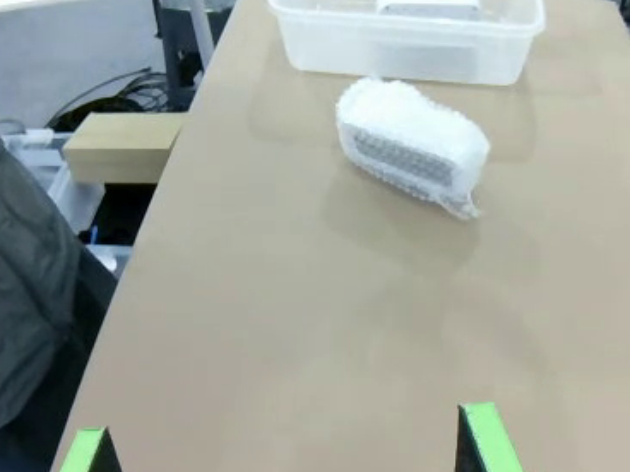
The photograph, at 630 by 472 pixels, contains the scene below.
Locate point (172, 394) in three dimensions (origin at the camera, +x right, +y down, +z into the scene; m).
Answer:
(-0.121, 0.135, 0.511)

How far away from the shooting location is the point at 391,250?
0.596 meters

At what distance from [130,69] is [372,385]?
2.177 m

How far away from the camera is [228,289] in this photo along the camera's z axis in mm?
575

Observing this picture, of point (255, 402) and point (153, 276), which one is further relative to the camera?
point (153, 276)

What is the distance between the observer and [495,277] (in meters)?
0.572

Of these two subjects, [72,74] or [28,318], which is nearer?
[28,318]

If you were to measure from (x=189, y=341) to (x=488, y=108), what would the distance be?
0.442m

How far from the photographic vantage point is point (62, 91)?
7.621ft

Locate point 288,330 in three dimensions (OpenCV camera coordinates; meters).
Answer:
(-0.023, 0.084, 0.546)

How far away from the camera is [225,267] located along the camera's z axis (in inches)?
23.31

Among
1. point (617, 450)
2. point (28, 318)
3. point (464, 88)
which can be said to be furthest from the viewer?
point (464, 88)

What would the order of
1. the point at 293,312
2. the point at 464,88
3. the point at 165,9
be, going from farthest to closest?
the point at 165,9 → the point at 464,88 → the point at 293,312

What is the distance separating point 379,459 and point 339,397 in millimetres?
63

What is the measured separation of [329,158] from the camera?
0.679 metres

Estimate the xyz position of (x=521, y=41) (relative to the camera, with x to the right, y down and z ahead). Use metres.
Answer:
(0.239, -0.224, 0.671)

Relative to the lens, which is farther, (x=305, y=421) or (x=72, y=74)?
(x=72, y=74)

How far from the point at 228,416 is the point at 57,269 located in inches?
11.61

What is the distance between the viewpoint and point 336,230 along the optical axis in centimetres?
61.5

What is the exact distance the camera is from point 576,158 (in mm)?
667

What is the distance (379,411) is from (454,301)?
128 millimetres

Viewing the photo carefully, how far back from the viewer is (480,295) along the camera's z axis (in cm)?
56.0

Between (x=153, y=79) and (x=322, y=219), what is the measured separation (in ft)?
5.935
